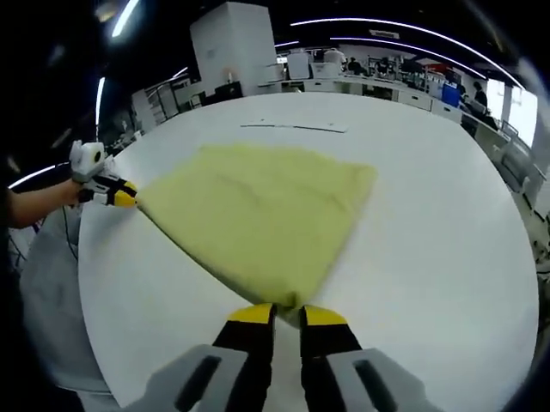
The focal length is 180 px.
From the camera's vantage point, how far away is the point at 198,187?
252mm

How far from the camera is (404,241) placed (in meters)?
0.15

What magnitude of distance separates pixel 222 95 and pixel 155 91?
162.68 inches

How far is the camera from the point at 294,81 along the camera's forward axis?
1.82m

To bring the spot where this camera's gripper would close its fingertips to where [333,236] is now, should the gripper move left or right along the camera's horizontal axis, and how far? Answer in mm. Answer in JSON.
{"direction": "right", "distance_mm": 34}

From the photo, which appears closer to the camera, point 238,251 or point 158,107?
point 238,251

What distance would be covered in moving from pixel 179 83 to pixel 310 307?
652.9 centimetres

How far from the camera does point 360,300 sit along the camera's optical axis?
0.399 feet

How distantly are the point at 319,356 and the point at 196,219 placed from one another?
0.660 ft

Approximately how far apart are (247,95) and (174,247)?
2.75 m

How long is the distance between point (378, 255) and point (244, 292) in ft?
0.40

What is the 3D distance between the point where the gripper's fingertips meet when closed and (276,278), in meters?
0.02

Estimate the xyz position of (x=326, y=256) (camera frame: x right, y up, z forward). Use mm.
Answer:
(36, -30, 151)

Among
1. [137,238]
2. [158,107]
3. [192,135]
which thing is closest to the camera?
[137,238]

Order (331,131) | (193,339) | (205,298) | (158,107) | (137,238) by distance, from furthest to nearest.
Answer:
(158,107) → (331,131) → (137,238) → (205,298) → (193,339)

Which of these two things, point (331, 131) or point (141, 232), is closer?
point (141, 232)

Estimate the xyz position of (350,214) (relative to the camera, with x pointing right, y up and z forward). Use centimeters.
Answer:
(6.8, 0.7, 17.8)

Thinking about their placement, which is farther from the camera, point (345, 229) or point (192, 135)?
point (192, 135)

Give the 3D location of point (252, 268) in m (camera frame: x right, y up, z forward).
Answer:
(-0.028, -0.042, 0.153)

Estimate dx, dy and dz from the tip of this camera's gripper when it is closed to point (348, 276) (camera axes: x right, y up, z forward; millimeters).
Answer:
(41, 9, 10)

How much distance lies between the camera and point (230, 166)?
28.2cm

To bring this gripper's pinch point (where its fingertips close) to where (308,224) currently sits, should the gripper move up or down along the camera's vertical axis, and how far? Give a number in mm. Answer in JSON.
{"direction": "up", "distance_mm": 52}

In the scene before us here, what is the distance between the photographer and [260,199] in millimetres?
211

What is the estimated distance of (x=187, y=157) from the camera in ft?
1.23

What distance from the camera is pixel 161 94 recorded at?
372.4 centimetres

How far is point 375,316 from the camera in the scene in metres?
0.11

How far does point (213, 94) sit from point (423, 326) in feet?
10.42
